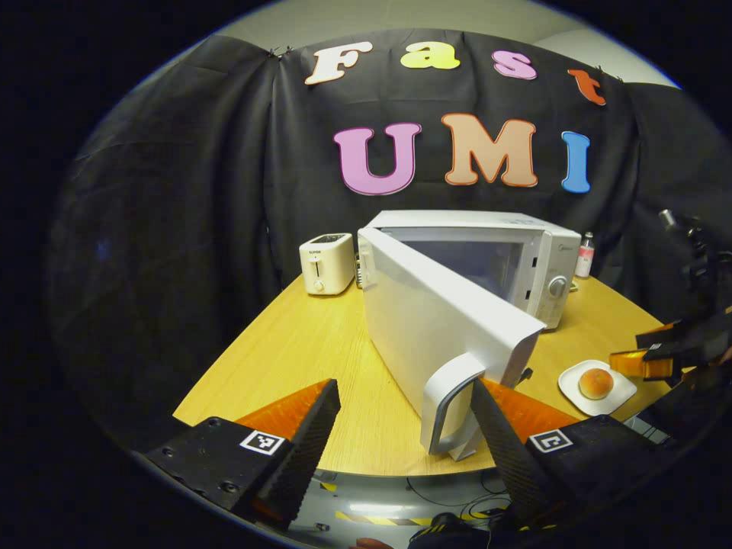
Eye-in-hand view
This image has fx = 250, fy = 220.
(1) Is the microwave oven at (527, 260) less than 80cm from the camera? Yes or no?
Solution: yes
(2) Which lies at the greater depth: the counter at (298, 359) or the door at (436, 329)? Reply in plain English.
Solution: The counter is further away.
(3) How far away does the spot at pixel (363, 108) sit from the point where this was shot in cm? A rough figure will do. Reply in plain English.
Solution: Somewhere near 71cm.
